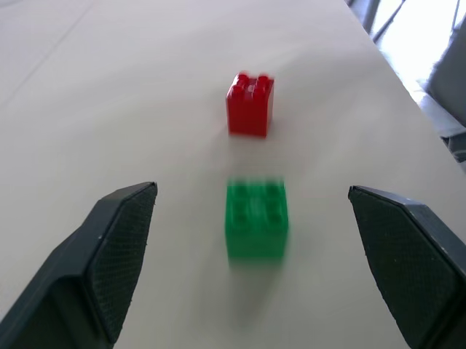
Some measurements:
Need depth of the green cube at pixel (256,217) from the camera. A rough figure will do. Approximately 15 centimeters.
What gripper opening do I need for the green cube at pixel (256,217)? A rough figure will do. Approximately 3 centimeters.
